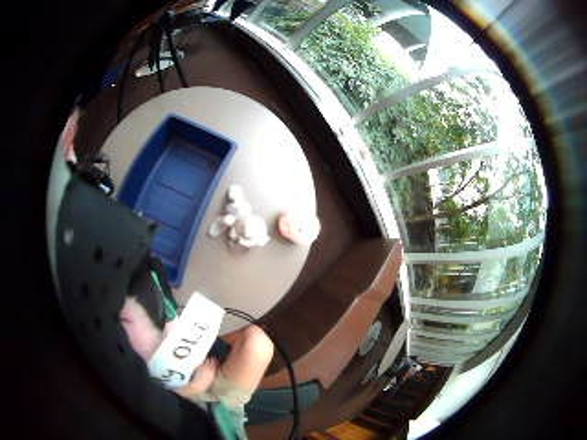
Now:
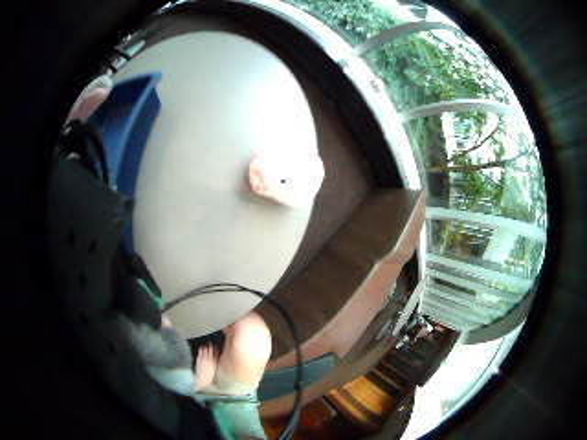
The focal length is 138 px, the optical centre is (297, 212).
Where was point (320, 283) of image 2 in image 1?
[307, 314]
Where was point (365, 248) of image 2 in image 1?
[348, 286]
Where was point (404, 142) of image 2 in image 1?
[385, 200]
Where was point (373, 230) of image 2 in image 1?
[354, 272]
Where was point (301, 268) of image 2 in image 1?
[291, 303]
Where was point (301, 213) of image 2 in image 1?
[304, 250]
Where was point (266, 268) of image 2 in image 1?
[278, 284]
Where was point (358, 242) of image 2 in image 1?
[342, 282]
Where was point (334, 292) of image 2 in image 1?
[320, 321]
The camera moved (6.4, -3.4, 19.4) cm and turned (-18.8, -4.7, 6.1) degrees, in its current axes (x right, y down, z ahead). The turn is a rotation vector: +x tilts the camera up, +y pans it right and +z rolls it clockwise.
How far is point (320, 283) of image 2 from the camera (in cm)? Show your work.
Match in image 1: (307, 314)
Lens distortion: too large to triangulate
Estimated depth: about 72.6 cm
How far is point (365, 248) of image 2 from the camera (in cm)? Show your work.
Match in image 1: (348, 286)
Lens distortion: too large to triangulate
Estimated depth: about 73.3 cm
